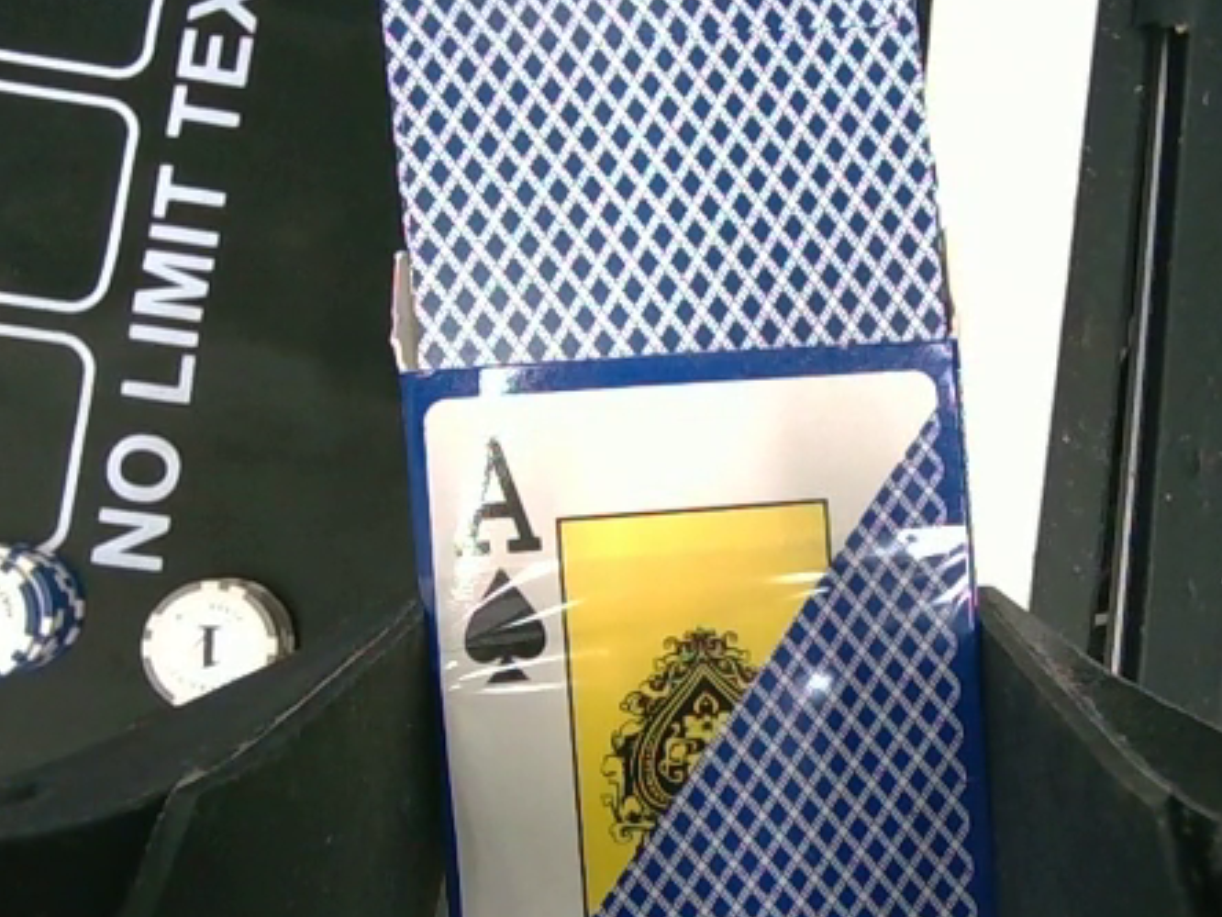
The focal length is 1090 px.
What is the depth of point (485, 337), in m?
0.126
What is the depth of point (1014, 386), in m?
0.370
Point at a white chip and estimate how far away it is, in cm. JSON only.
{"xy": [218, 631], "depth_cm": 32.5}
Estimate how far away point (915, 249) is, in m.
0.130
